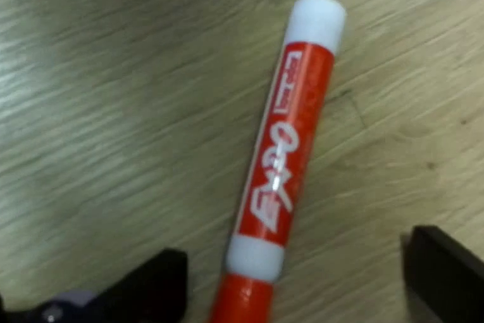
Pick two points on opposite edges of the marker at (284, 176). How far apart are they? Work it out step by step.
Real size ≈ 1.7 cm
Endpoints: (250, 167), (303, 182)
Apparent size = √((303 − 250)² + (182 − 167)²) = 55 px
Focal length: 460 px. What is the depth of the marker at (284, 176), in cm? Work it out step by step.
Distance = focal length × real size ÷ apparent size = 460 × 1.7 ÷ 55 = 14.2 cm
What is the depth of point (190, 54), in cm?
15.6
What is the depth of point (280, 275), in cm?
15.0
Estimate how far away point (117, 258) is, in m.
0.141
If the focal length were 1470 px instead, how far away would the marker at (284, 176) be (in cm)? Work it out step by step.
Distance = focal length × real size ÷ apparent size = 1470 × 1.7 ÷ 55 = 45.4 cm
